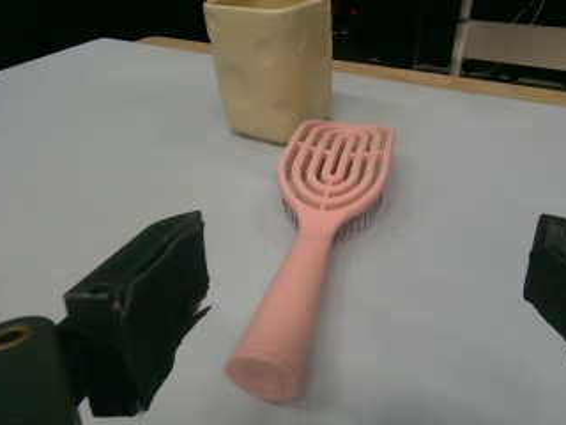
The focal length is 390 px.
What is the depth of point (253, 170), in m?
0.312
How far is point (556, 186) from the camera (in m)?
0.282
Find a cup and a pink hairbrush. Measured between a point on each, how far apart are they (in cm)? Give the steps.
Cup: at (271, 34), depth ≈ 27.6 cm
Pink hairbrush: at (333, 169), depth ≈ 25.9 cm
Gap across the image ≈ 10.8 cm
Depth gap = 27.6 − 25.9 = 1.7 cm
Straight-line distance = √(gap across the image² + depth gap²) = √(10.8² + 1.7²) = 10.9 cm
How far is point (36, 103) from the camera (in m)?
0.434
